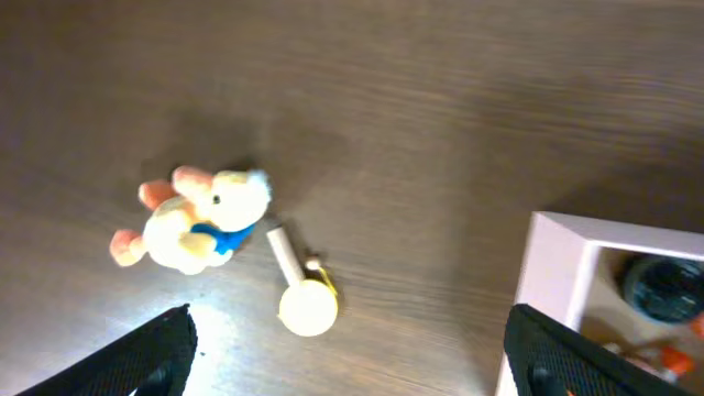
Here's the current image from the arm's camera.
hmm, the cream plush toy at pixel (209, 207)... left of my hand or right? Looks like left.
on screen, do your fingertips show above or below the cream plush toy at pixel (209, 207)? In the image, the fingertips are below the cream plush toy at pixel (209, 207).
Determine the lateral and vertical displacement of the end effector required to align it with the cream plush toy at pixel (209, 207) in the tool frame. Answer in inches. Shift 4.5 inches to the left and 2.3 inches down.
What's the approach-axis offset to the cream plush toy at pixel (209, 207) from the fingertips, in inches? Close to 7.0 inches.
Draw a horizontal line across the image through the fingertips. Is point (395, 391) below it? Yes.
